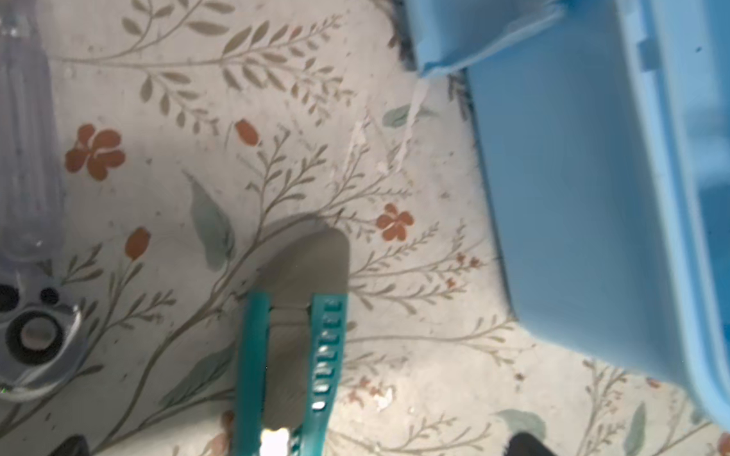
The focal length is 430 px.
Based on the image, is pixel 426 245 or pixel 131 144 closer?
pixel 131 144

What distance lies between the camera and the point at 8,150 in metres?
0.105

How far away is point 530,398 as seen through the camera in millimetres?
191

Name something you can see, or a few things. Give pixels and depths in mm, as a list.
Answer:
- teal knife [285, 360]: 131 mm

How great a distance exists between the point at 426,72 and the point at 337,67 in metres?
0.032

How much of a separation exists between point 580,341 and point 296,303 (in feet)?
0.316

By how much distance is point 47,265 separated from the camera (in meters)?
0.116

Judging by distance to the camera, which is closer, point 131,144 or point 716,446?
point 131,144

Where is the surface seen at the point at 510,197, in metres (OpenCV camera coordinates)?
(0.052, -0.011, 0.170)

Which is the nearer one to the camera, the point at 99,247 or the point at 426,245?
the point at 99,247

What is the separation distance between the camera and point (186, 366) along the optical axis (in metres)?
0.133

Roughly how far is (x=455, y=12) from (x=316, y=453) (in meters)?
0.144

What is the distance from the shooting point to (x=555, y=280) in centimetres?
16.0

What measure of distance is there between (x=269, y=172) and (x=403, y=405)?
0.094m

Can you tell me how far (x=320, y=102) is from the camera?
15.3 cm

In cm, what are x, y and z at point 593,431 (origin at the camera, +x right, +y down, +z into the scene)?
(9.4, 8.0, 20.4)

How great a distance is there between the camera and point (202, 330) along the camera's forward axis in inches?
5.34

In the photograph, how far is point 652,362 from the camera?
0.435ft
